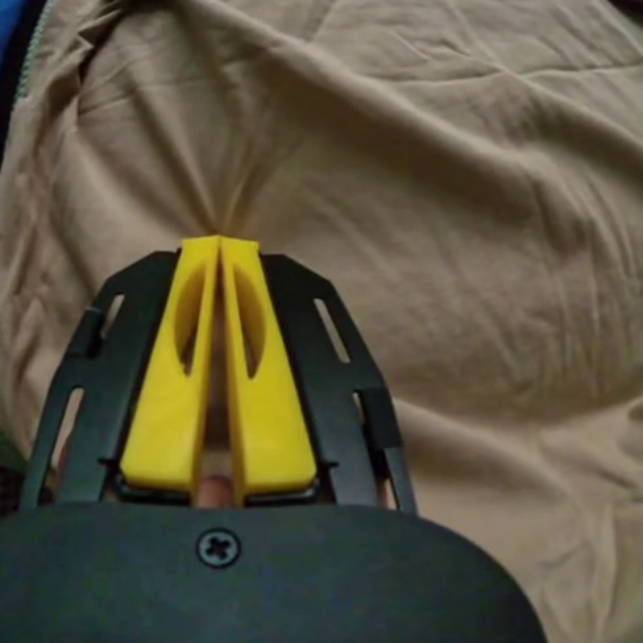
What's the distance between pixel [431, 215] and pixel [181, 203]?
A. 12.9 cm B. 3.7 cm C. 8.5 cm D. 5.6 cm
A
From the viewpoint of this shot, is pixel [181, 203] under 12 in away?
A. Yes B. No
A
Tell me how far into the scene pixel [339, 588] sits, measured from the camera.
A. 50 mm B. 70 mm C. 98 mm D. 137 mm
A
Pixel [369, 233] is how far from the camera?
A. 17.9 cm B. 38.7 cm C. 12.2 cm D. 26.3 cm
A
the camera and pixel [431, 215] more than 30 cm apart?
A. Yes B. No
B
